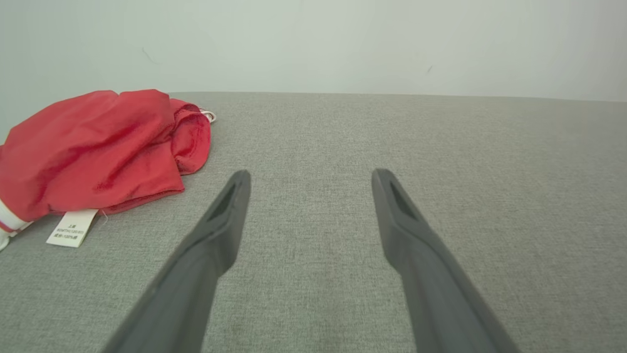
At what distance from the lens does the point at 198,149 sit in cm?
30.1

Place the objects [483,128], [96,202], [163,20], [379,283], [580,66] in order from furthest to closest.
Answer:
1. [580,66]
2. [163,20]
3. [483,128]
4. [96,202]
5. [379,283]

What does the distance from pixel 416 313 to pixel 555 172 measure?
30.8 cm

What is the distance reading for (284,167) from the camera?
0.290m

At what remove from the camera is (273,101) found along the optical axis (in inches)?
17.18

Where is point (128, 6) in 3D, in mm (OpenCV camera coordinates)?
(-350, -322, 547)

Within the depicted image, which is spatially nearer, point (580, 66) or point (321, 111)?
point (321, 111)

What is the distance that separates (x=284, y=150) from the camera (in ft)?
1.027

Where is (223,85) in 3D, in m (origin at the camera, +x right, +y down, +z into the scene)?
(-0.192, -0.193, 0.635)

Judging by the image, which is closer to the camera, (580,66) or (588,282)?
(588,282)

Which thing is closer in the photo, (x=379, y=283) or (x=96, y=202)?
(x=379, y=283)

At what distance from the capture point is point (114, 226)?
23.4 cm

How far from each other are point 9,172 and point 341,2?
1.792 ft

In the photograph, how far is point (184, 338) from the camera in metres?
0.062

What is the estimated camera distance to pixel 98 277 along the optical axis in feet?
0.661

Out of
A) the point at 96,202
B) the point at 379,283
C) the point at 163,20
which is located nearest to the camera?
the point at 379,283

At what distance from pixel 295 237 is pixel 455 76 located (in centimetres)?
57.4

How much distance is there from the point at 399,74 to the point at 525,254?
19.33 inches

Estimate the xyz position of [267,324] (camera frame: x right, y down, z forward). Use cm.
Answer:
(-2.8, 9.0, 18.4)

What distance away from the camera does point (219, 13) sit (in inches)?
22.06

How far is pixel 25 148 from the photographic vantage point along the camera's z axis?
0.249 meters

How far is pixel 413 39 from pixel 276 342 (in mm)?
597

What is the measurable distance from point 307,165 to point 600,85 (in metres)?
0.753
